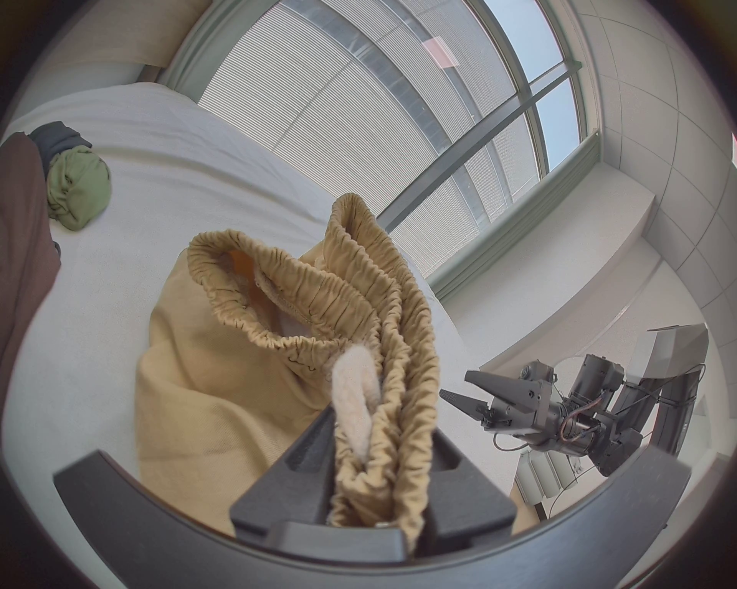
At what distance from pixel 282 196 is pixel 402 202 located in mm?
1016

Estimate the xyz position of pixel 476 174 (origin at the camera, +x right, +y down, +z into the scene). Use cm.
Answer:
(81.7, -91.5, 124.2)

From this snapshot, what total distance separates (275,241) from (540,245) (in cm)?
223.1

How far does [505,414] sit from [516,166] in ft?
6.512

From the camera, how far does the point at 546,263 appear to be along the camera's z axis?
146.4 centimetres

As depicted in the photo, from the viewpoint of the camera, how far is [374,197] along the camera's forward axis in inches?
50.44

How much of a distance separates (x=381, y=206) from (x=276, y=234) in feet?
3.775

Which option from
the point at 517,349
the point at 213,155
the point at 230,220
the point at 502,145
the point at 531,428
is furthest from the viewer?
the point at 517,349

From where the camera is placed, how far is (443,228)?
1.520 metres

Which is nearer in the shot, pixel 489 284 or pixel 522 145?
pixel 522 145

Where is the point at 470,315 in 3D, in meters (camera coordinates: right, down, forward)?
(1.004, 0.196, 1.826)

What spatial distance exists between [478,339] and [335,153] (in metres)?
1.901

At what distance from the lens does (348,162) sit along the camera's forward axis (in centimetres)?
106.1

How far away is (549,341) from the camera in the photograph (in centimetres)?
174.4

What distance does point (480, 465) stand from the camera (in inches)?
12.94

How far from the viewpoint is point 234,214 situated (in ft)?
0.985

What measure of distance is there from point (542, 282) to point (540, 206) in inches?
28.96

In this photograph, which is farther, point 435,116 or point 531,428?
point 435,116

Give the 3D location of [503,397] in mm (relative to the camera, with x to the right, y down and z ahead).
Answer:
(120, 91, 144)

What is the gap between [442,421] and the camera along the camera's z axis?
347 mm

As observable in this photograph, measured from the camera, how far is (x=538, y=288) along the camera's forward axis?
1.465m

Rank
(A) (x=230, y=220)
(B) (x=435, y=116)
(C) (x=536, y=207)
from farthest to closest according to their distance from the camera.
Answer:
(C) (x=536, y=207), (B) (x=435, y=116), (A) (x=230, y=220)

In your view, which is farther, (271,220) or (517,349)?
(517,349)
